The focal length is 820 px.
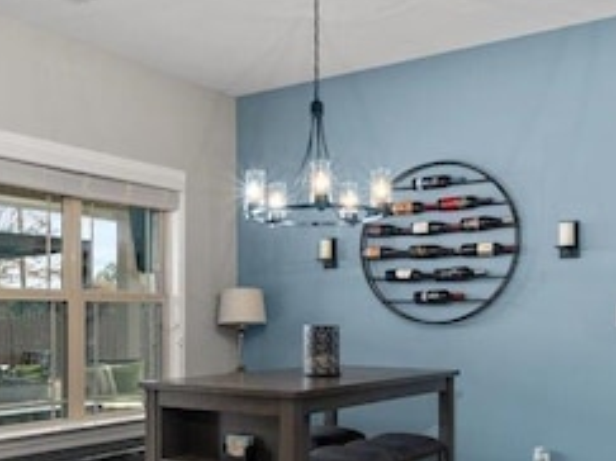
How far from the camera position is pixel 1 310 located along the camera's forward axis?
14.2 feet

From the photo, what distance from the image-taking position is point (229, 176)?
6109 mm

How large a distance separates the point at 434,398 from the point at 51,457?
2.34 metres

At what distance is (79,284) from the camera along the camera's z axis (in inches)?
191

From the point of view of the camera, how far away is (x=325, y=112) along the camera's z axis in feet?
19.0

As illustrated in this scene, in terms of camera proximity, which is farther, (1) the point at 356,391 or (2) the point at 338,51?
(2) the point at 338,51

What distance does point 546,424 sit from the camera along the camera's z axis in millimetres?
4791

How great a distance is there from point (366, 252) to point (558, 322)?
1.28 metres

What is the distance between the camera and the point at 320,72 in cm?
569

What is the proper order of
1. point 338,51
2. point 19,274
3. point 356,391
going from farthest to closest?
point 338,51 > point 19,274 > point 356,391

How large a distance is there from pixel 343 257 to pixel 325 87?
116cm

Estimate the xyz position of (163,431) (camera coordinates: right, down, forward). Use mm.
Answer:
(-611, 851, 3367)

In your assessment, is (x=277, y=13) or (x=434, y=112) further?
(x=434, y=112)

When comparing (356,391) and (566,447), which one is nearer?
(356,391)

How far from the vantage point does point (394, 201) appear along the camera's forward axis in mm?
5407

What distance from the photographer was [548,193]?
16.3 ft

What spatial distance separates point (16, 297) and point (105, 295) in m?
0.72

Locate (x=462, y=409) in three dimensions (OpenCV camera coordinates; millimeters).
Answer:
(923, 1092, 5049)

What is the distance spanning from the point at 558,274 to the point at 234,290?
209cm

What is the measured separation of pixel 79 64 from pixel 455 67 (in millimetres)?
2254

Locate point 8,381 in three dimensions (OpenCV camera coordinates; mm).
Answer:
(-1658, 829, 4342)

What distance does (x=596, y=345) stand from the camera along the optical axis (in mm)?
4727

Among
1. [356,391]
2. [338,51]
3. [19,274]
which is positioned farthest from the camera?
[338,51]
